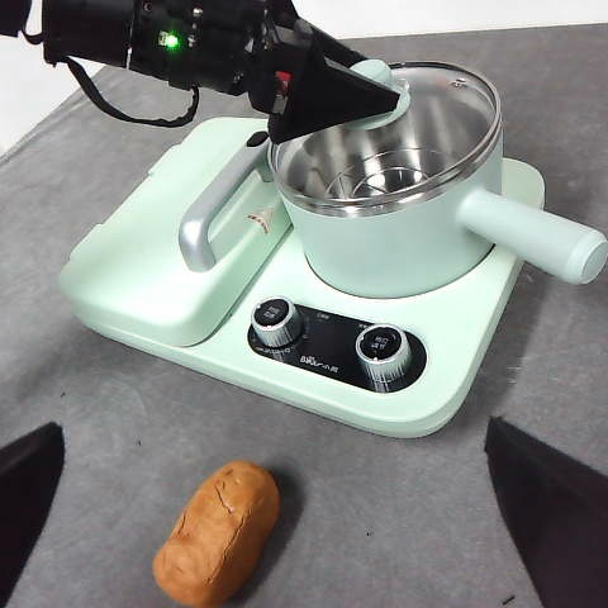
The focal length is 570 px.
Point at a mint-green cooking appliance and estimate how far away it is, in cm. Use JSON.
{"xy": [238, 336], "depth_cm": 42.9}
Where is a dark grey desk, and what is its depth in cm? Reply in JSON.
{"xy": [10, 329], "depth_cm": 61.9}
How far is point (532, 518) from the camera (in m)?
0.10
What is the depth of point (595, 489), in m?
0.09
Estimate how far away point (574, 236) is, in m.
0.31
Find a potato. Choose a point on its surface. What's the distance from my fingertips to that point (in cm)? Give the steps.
Where the fingertips would meet: pixel (278, 439), depth ≈ 12.3 cm
Potato: pixel (218, 532), depth ≈ 34.4 cm
Forward = object depth - fingertip depth = 34.4 - 12.3 = 22.1 cm
Right of the fingertips ≈ -3.4 cm
Down from the fingertips ≈ 10.9 cm
Total distance = √(forward² + right² + down²) = √(22.1² + (-3.4)² + 10.9²) = 24.9 cm
